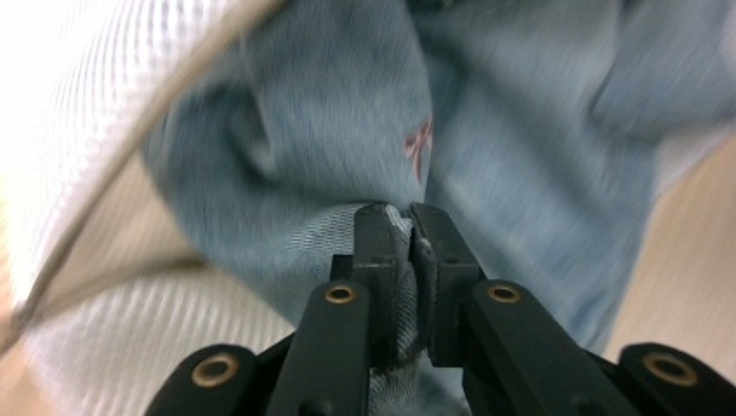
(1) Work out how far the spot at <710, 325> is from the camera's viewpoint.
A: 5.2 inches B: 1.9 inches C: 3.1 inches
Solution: A
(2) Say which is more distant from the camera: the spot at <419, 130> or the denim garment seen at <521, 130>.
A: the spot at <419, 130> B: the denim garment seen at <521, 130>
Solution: B
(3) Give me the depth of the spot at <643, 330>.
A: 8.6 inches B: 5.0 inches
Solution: B
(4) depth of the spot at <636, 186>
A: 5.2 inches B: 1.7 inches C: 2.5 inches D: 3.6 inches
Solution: A
